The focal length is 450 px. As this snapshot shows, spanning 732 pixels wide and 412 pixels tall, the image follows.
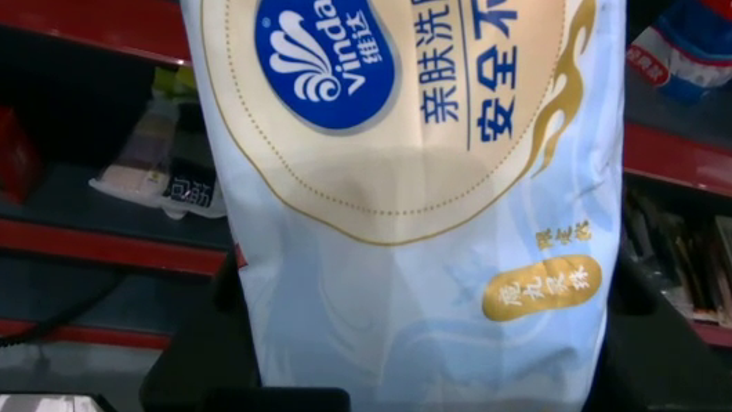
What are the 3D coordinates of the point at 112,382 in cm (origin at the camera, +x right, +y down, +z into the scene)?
(-53.5, 37.2, 98.3)

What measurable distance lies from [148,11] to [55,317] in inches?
34.35

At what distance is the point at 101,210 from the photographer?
25.33 inches

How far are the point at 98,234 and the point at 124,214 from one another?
0.04 meters

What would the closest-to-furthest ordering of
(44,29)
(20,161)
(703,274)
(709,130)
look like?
(44,29) < (709,130) < (20,161) < (703,274)

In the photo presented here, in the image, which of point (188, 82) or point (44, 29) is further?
point (188, 82)

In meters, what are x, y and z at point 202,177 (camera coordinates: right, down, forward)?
(-0.230, -0.040, 0.645)

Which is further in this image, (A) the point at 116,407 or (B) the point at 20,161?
(A) the point at 116,407

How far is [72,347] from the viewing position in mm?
986

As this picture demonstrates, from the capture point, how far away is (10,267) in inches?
37.29

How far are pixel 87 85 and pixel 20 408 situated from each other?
537mm

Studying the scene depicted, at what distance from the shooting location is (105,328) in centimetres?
95.8

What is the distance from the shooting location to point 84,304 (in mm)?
953

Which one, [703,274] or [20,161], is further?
[703,274]

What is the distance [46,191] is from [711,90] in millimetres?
803

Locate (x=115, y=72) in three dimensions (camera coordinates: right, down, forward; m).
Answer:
(-0.384, -0.205, 0.700)

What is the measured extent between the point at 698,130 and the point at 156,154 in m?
0.66

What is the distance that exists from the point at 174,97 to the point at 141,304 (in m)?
0.52

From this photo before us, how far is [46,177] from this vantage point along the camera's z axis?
644mm

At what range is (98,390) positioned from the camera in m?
0.97

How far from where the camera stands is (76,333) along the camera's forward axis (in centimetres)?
95.9

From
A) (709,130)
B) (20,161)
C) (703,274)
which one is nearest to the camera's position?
(709,130)

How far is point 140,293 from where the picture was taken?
99.2 centimetres
